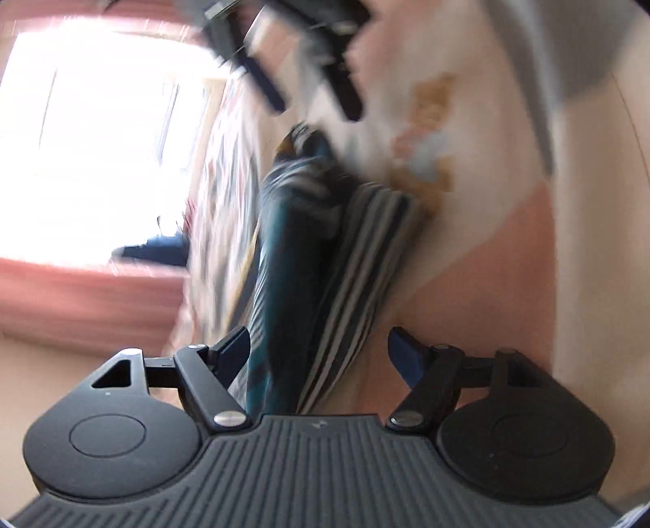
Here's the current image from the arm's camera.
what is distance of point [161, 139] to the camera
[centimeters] Point [161, 139] sits about 207.0 cm away.
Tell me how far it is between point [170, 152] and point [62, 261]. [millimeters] I'd say 1214 mm.
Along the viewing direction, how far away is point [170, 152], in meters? That's 2.136 m.
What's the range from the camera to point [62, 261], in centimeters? It's about 146.3 cm away.
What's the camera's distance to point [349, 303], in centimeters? I'd estimate 13.8 cm.
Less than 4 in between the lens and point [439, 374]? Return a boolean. true
